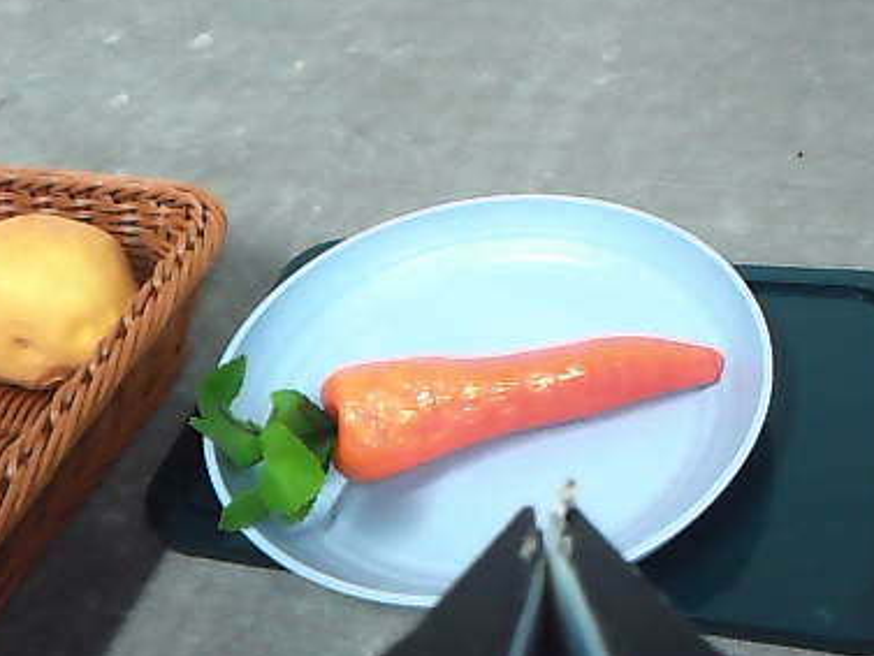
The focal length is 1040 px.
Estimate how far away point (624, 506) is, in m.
0.34
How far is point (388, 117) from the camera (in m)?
0.56
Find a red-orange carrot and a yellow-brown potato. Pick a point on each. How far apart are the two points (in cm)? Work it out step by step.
Red-orange carrot: at (518, 397), depth ≈ 35.0 cm
Yellow-brown potato: at (26, 297), depth ≈ 37.5 cm
Offset in the image plane ≈ 17.9 cm
Depth offset = 37.5 - 35.0 = 2.5 cm
Straight-line distance = √(offset in the image plane² + depth offset²) = √(17.9² + 2.5²) = 18.1 cm
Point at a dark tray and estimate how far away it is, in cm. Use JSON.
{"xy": [842, 478], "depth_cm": 34.6}
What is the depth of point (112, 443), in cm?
38.2
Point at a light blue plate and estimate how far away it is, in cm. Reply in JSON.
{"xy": [485, 277], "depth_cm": 42.4}
